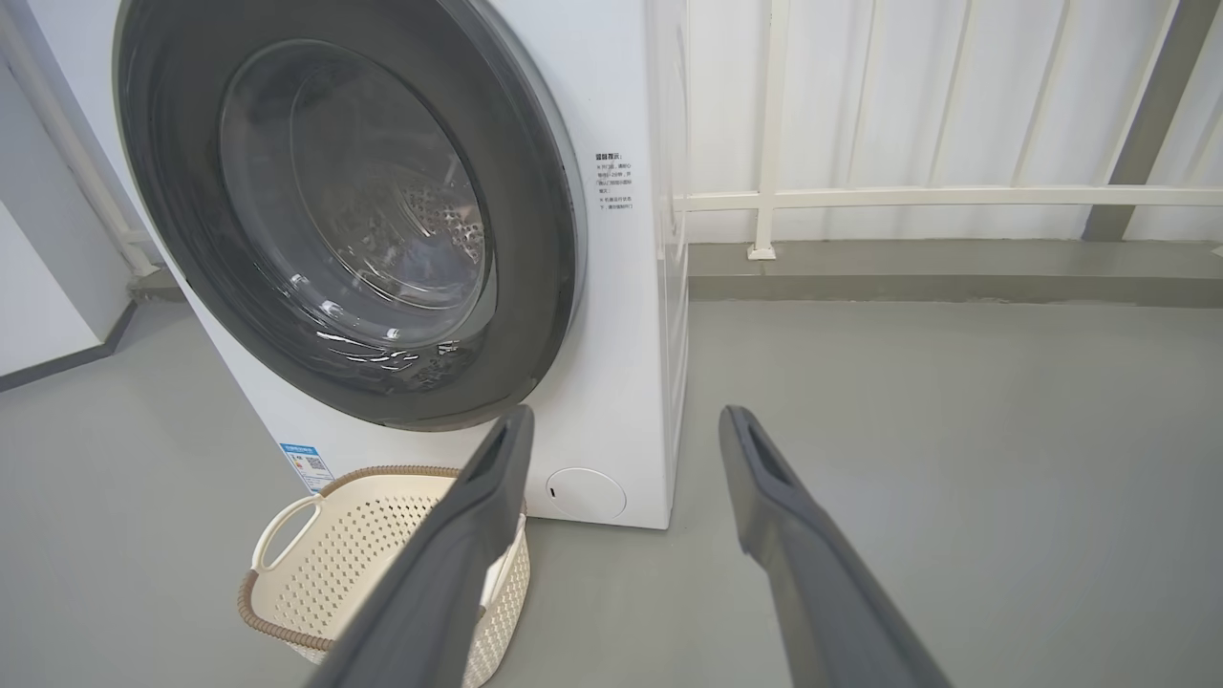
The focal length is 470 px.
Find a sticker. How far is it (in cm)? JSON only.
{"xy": [613, 170], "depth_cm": 36.8}
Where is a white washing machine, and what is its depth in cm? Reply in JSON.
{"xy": [375, 254], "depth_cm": 53.7}
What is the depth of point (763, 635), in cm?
48.8
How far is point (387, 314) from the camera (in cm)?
54.0
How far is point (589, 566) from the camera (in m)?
0.583
